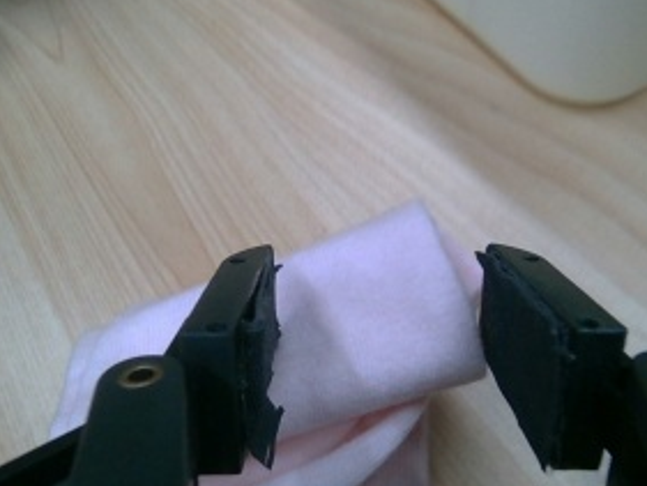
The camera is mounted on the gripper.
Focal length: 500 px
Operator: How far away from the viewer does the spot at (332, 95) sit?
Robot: Somewhere near 0.181 meters.
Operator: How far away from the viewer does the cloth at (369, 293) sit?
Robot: Somewhere near 0.091 meters.
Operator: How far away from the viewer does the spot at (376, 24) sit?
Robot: Somewhere near 0.198 meters.
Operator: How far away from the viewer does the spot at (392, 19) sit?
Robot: Somewhere near 0.198 meters.
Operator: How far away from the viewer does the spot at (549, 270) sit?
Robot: Somewhere near 0.083 meters.
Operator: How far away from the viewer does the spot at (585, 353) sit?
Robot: Somewhere near 0.064 meters.
